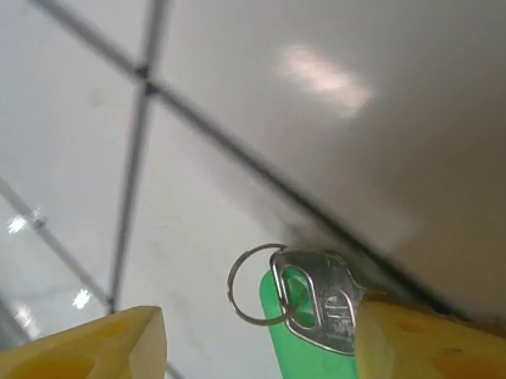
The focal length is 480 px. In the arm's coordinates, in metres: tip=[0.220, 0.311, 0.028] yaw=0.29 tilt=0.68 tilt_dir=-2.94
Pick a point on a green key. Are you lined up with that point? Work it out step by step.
Green key: at (317, 358)
Going straight down, the gripper lands at: (300, 291)
Offset right in the image ≈ 0.004 m
Offset up in the image ≈ -0.018 m
Image right, in the arm's axes = (cos(yaw), sin(yaw)) = (cos(0.29), sin(0.29)) = (0.958, 0.286)
Image up, in the arm's axes = (-sin(yaw), cos(yaw)) = (-0.286, 0.958)
Move = offset right × image right + offset up × image up = 0.004 × (0.958, 0.286) + (-0.018) × (-0.286, 0.958) = (0.009, -0.016) m
New position = tip + move = (0.220, 0.311) + (0.009, -0.016) = (0.229, 0.295) m
Length of the move = √(0.009² + (-0.016)²) = 0.018 m
Lined up (within 0.02 m)? 0.018 < 0.02, so yes
